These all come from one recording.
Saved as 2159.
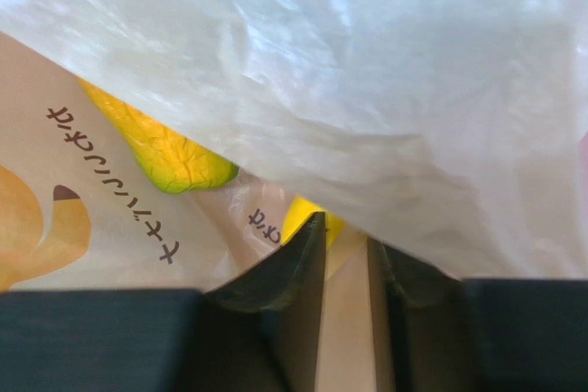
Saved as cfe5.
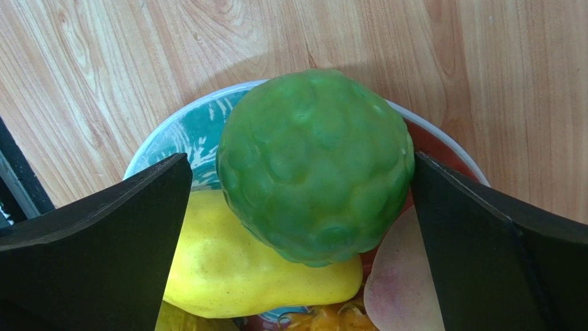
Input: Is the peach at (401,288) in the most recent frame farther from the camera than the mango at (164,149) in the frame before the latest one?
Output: No.
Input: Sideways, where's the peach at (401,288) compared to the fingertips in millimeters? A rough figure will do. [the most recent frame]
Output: Right by 36 millimetres.
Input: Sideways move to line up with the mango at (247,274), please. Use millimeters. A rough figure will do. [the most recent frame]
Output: Left by 22 millimetres.
